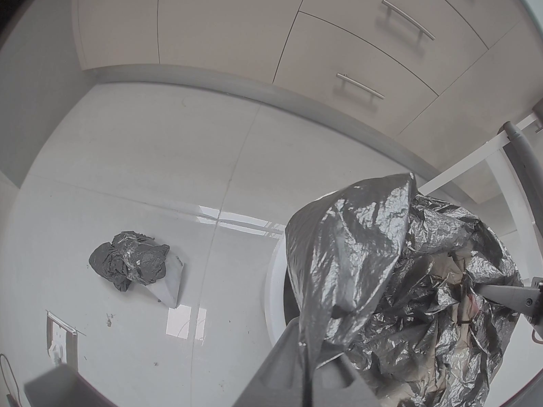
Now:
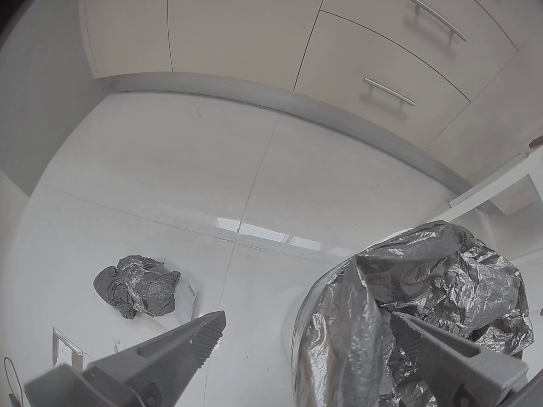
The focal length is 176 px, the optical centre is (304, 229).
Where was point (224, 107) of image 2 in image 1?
[207, 97]
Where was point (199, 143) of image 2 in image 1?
[184, 131]
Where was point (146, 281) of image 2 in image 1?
[140, 252]
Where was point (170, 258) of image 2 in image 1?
[159, 235]
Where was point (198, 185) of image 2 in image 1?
[184, 170]
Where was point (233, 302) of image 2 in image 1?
[216, 273]
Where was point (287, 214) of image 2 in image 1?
[264, 195]
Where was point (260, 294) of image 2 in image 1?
[240, 264]
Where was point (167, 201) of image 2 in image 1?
[155, 185]
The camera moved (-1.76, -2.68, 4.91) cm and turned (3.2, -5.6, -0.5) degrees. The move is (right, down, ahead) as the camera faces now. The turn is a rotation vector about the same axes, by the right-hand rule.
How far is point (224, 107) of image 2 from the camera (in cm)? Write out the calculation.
Same point in image 1: (207, 97)
Lens distortion: too large to triangulate
Depth by eye ≈ 46.1 cm
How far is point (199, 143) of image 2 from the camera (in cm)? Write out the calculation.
Same point in image 1: (184, 131)
Lens distortion: too large to triangulate
Depth by eye ≈ 38.9 cm
